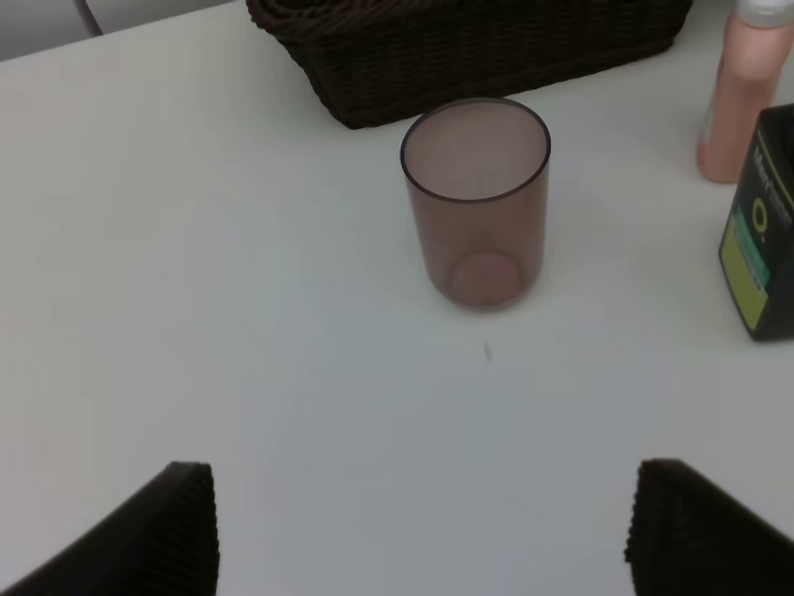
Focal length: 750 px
which way does the pink bottle at (759, 31) need to move to get to the dark basket at (381, 61)? left or right?
Answer: left
Horizontally in the photo, is the path from the pink bottle at (759, 31) to the translucent pinkish cup at (475, 155) to the right or to the left?
Answer: left
In screen terms, is the translucent pinkish cup at (475, 155) up or down from the pink bottle at (759, 31)?
Answer: down
Should the gripper move down or up in the image to stay away from the dark basket at (381, 61)?
Answer: down
